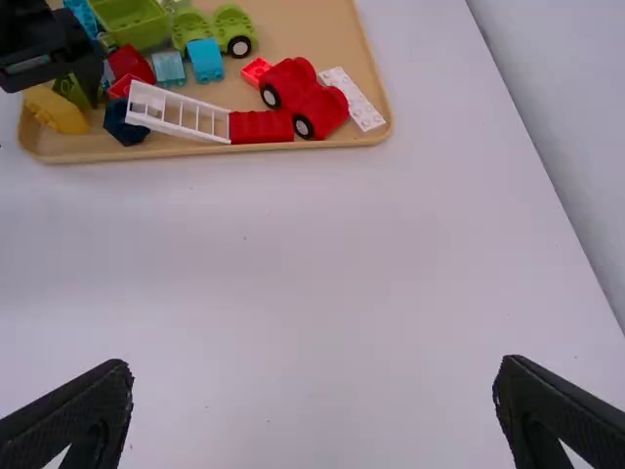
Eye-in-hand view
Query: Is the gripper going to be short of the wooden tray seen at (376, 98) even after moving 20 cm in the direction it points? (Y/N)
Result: Y.
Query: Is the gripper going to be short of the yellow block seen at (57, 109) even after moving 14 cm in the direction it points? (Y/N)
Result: Y.
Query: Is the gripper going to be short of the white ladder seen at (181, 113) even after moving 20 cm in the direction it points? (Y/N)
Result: Y.
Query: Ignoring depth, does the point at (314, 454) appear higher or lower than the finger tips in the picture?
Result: Lower.
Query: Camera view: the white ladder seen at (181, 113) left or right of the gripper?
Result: Left.
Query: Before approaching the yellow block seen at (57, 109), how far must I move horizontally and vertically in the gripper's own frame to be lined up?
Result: Left: 24.2 cm, up: 2.7 cm.
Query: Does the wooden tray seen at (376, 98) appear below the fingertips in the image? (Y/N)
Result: N.
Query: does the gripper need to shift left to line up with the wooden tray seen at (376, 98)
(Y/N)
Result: N.
